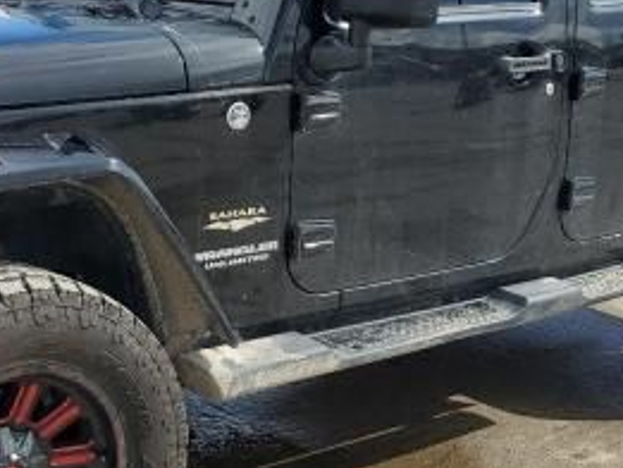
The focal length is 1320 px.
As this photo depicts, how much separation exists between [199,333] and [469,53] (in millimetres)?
1174

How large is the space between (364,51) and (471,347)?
8.22ft

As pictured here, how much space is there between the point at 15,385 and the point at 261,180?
2.97 feet

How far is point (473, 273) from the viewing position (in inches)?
164

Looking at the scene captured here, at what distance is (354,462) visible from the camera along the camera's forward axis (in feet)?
14.7

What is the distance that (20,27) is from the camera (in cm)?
337

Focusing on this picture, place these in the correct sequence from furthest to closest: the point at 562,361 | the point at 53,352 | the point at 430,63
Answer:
the point at 562,361 → the point at 430,63 → the point at 53,352

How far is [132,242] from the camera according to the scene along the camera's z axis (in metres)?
3.24

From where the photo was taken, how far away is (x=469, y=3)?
3946 millimetres

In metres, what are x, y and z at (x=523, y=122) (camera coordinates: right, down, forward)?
(0.64, -0.34, 4.14)

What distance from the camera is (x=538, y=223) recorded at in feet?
14.2

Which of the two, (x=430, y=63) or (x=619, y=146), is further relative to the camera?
(x=619, y=146)

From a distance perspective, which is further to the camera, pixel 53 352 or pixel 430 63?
pixel 430 63

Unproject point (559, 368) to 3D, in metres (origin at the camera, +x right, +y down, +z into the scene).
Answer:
(1.02, 0.56, 5.57)

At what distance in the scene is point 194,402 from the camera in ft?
16.3

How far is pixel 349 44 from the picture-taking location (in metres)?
3.51

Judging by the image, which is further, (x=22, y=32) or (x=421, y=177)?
(x=421, y=177)

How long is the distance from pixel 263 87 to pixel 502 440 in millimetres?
1886

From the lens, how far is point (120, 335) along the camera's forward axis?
120 inches

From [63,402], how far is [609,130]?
221 cm

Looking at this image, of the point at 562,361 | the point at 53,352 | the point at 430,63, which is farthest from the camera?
the point at 562,361

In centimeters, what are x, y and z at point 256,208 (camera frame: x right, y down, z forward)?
(-15, -7, 352)

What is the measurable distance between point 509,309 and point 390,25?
1.21 m
